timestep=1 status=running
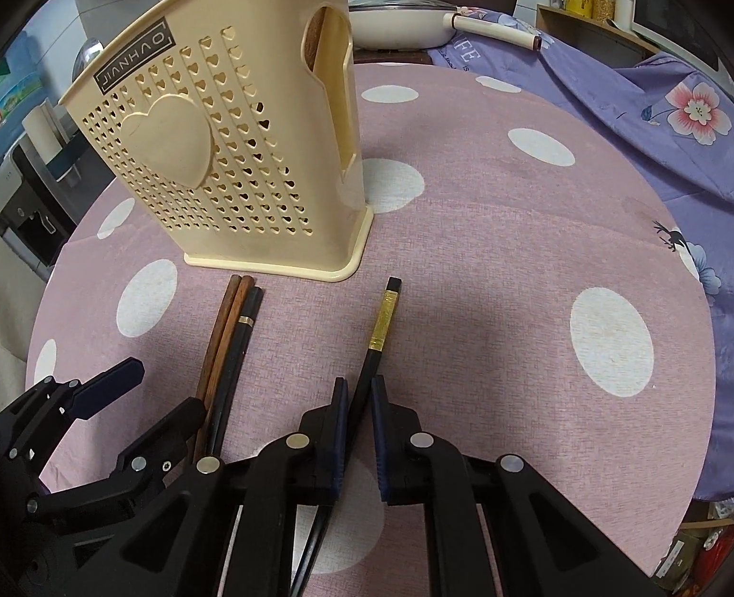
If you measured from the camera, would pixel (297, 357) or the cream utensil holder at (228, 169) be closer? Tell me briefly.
The cream utensil holder at (228, 169) is in front.

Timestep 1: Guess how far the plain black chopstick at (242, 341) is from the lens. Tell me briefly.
Roughly 143 millimeters.

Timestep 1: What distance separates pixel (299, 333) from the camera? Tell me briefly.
Around 147 millimeters.

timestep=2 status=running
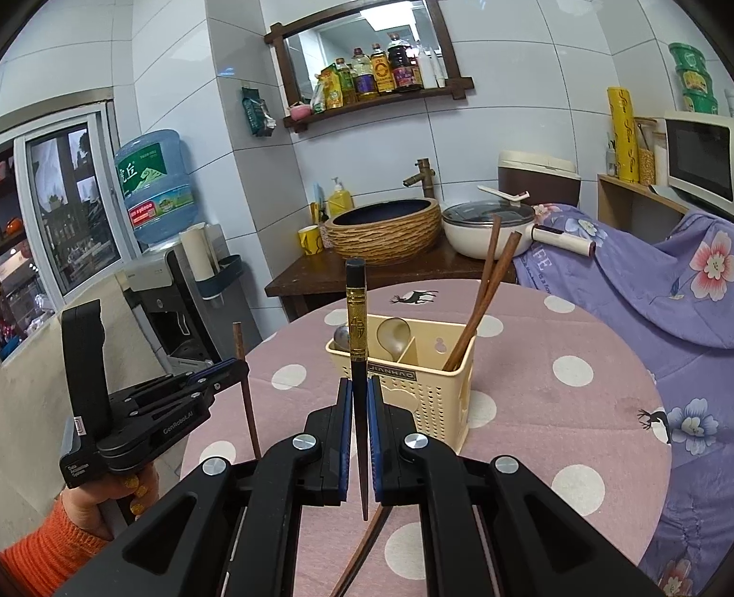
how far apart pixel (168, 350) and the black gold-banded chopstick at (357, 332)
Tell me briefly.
They're about 1206 millimeters apart.

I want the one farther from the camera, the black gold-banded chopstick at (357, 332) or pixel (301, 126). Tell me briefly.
Pixel (301, 126), by depth.

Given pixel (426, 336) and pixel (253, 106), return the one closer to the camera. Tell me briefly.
That would be pixel (426, 336).

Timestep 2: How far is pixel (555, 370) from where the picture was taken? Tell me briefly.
About 372 millimeters from the camera.

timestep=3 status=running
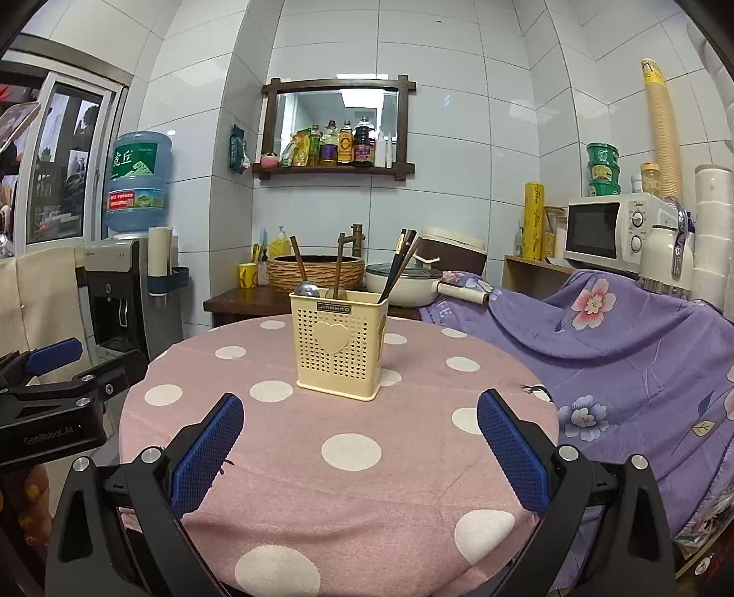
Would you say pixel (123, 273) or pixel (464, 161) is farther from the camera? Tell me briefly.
Looks like pixel (464, 161).

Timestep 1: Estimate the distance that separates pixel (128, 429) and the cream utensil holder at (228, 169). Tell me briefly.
That's roughly 165 millimeters.

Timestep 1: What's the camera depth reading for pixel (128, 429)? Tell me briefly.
Roughly 124 millimeters.

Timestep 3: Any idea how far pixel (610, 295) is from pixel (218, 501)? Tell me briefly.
The distance is about 920 millimeters.

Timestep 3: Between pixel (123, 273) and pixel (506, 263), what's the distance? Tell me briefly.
It comes to 1647 millimeters.

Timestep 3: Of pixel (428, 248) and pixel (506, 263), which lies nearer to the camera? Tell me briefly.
Closer: pixel (428, 248)

